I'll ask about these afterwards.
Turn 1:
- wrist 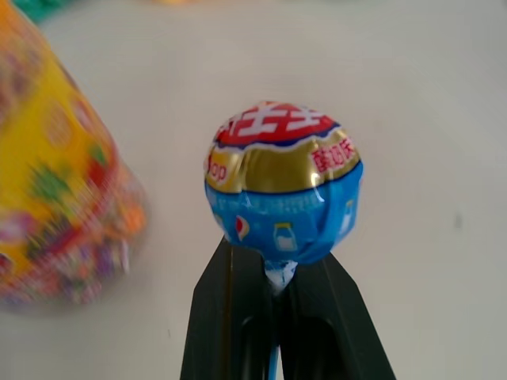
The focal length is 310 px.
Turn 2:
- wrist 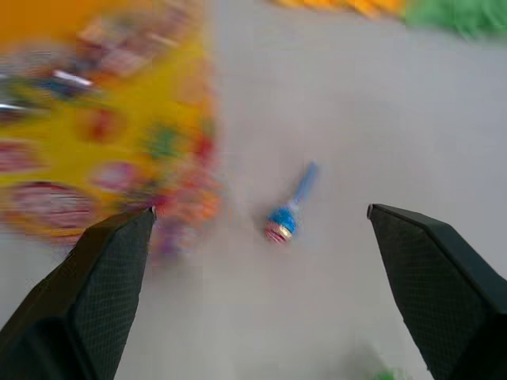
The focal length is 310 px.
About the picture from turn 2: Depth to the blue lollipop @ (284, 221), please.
The image puts the blue lollipop @ (284, 221) at a depth of 24.1 cm.
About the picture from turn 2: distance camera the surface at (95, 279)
The camera sees the surface at (95, 279) at a depth of 6.4 cm.
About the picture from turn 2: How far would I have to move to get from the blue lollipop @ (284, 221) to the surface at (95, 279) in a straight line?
The distance from the blue lollipop @ (284, 221) to the surface at (95, 279) is 18.7 cm.
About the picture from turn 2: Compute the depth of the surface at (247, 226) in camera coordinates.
The image puts the surface at (247, 226) at a depth of 26.1 cm.
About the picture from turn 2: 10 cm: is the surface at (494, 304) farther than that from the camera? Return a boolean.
False
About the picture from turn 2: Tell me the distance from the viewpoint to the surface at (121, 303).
The surface at (121, 303) has a depth from the camera of 7.5 cm.
